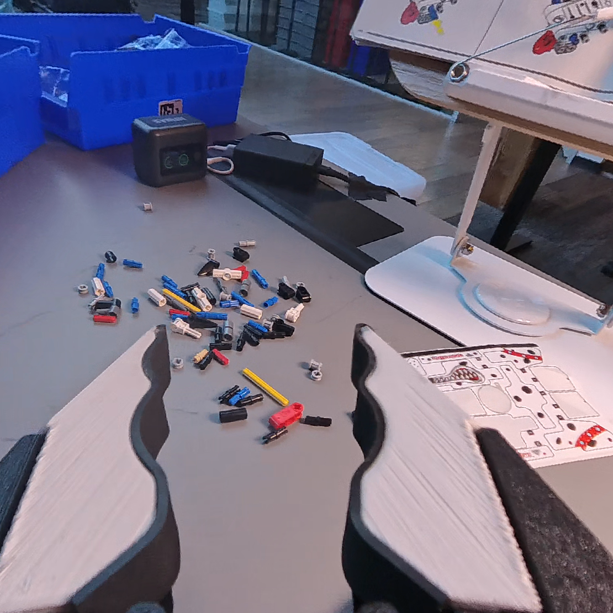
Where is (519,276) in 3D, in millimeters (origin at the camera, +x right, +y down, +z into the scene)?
(207, -21, 470)

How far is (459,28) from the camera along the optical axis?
0.337 metres

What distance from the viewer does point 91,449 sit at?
0.261 feet

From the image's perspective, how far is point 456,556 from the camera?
2.55 inches

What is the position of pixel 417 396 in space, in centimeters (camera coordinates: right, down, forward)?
(2.5, 2.2, 10.3)

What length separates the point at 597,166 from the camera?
350.5cm

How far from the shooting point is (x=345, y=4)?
4.773 metres

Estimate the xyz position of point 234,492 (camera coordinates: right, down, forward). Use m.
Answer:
(-0.039, 0.101, 0.222)

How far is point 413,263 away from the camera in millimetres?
457

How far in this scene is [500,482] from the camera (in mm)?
80

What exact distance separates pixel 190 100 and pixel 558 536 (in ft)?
2.241

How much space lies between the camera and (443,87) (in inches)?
13.63

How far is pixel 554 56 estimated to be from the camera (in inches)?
12.20
